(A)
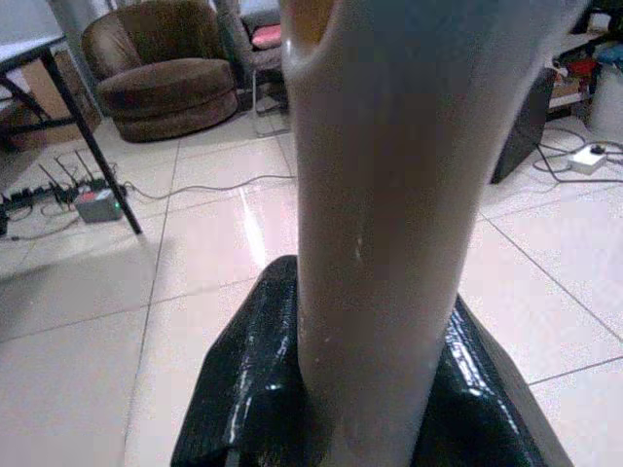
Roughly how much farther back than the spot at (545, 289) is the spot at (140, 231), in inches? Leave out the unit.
17.2
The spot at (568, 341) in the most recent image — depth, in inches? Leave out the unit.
33.3
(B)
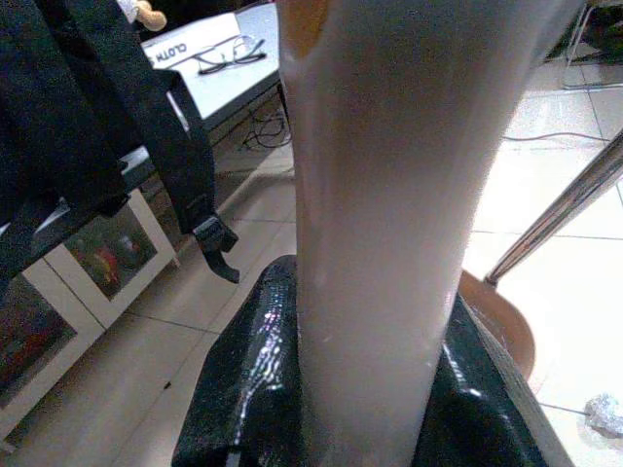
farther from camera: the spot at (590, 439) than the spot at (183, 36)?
No
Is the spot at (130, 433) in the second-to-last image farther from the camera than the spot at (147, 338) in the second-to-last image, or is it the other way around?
spot at (147, 338) in the second-to-last image
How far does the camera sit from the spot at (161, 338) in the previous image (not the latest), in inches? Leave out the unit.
39.7
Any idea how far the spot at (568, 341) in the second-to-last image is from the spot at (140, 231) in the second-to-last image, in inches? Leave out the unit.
51.4
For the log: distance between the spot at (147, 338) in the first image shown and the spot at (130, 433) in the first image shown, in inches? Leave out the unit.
9.8
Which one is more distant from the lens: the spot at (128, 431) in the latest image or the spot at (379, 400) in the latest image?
spot at (128, 431) in the latest image
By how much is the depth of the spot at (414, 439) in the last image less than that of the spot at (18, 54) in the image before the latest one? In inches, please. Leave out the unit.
32.9
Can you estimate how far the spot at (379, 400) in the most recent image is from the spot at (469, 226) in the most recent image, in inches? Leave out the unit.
1.1
